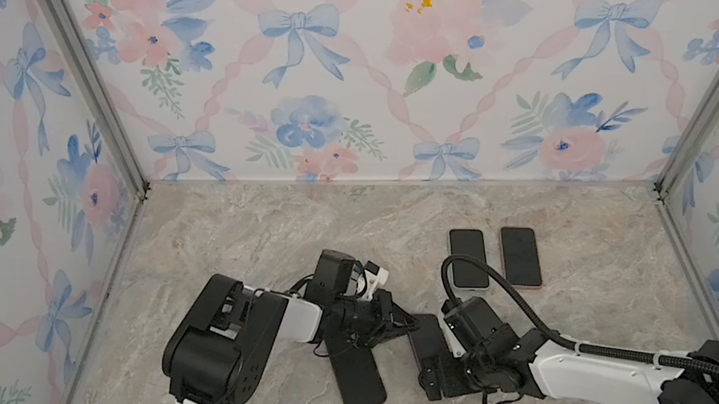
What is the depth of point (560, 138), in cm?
118.5
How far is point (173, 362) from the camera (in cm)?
57.7
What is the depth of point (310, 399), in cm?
92.2
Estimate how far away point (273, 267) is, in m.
1.091
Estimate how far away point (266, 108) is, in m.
1.121
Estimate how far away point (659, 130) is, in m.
1.167
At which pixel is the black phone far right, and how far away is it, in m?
(521, 267), 1.086 m
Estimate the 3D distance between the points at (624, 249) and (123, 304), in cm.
99.0
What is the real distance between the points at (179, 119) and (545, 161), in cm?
79.2
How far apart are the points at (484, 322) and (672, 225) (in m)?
0.718
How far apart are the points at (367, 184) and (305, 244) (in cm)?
20.9
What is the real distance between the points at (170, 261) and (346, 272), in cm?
41.6
